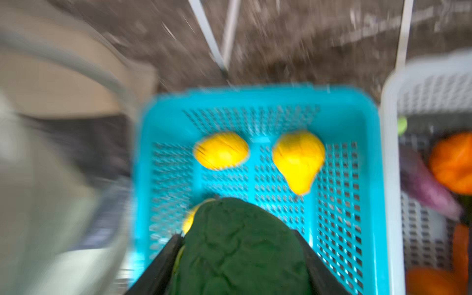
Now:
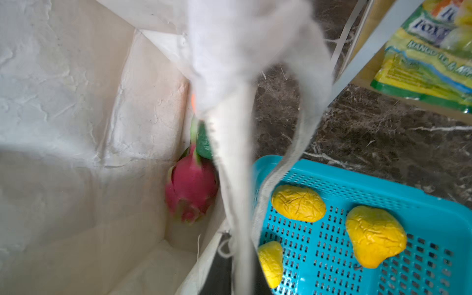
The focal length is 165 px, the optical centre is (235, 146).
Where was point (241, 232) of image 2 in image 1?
moved
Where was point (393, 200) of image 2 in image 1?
[294, 111]
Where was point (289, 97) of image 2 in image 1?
[201, 50]
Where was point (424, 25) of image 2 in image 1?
out of view
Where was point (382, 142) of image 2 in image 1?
[298, 69]
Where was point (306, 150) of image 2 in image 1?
hidden
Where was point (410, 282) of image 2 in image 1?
[335, 192]
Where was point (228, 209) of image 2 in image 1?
moved
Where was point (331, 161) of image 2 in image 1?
hidden
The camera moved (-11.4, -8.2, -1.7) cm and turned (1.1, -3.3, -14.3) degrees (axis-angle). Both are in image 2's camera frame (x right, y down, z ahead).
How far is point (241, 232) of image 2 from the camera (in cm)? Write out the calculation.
In image 1: it moved, so can't triangulate
Depth ≈ 6.9 cm
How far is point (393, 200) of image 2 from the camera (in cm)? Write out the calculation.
In image 1: (294, 111)
Lens distortion: small
Without the rotation = (294, 111) rotated by (-1.1, 3.3, 14.3) degrees = (311, 131)
Disparity in x = 311 - 393 = -82 px
Pixels from centre = 311 - 235 = 76 px
Depth = (focal length · move right - pixels from centre · move ahead) / disparity = (165 · (-11.4) - 76 · (-1.7)) / (-82) = (-1881 - (-129.2)) / (-82) = -1751.8 / (-82) = 21.4 cm
